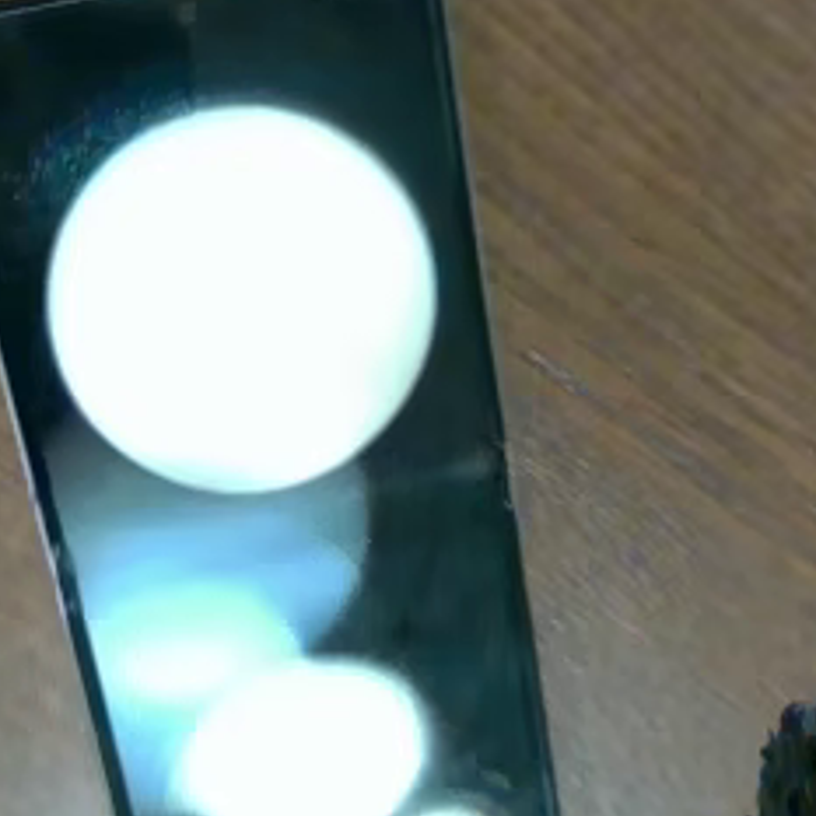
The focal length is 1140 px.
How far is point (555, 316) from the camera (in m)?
0.20
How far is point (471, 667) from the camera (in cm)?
20.2
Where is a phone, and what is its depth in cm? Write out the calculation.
Position in the image: (201, 138)
Edges: (40, 511), (501, 423)
Apparent size = sqrt((501 - 40)^2 + (511 - 423)^2) = 469 px
Actual size: about 7.9 cm
Distance from the camera = focal length * actual size / apparent size = 1140 * 7.9 / 469 = 19.2 cm
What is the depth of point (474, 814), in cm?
20.7
